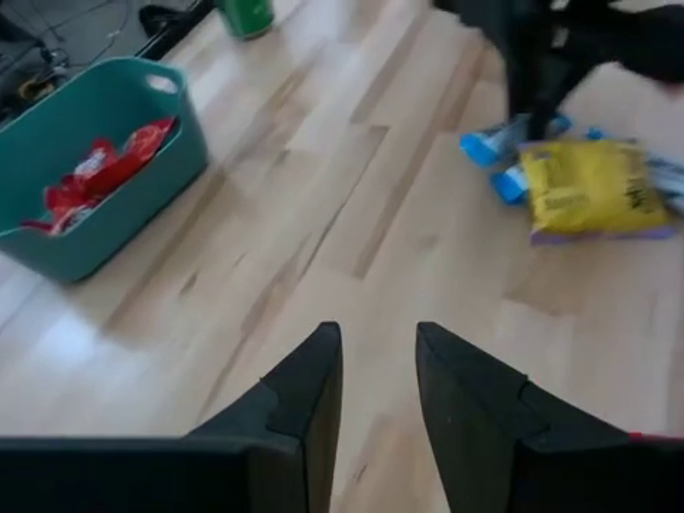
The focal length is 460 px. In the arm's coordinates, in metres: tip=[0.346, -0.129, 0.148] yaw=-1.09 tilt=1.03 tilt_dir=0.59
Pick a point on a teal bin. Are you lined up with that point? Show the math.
Teal bin: pixel (128, 91)
Spot straight below the gripper: (414, 490)
Error right in the picture ≈ -0.240 m
Error up in the picture ≈ 0.360 m
Picture right, in the arm's axes = (cos(yaw), sin(yaw)) = (cos(-1.09), sin(-1.09)) = (0.462, -0.887)
Picture up, in the arm's axes = (-sin(yaw), cos(yaw)) = (0.887, 0.462)
Move = error right * picture right + error up * picture up = -0.240 * (0.462, -0.887) + 0.360 * (0.887, 0.462) = (0.208, 0.379) m
Goal = tip + move = (0.346, -0.129) + (0.208, 0.379) = (0.554, 0.250) m
Length of the move = sqrt(0.208^2 + 0.379^2) = 0.432 m
Lined up (within 0.02 m)? 0.432 >= 0.02, so no
